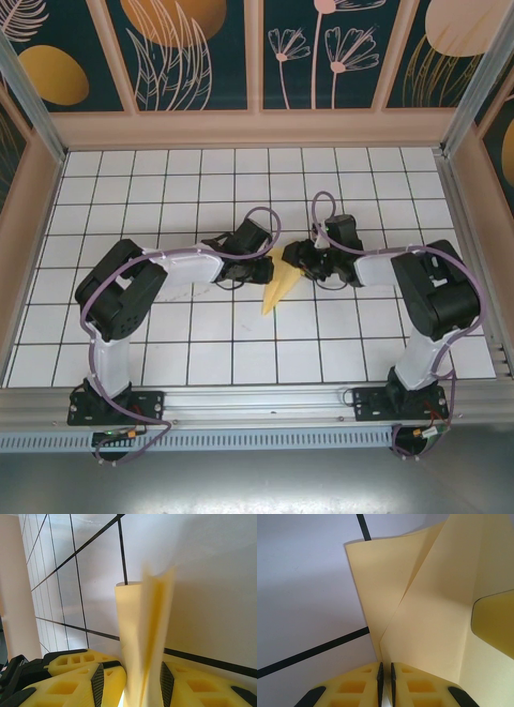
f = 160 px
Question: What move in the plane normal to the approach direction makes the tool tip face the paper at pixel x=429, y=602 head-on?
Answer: 2.7 cm right, then 3.2 cm up

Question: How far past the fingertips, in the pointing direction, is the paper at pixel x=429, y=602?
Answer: 2.5 cm

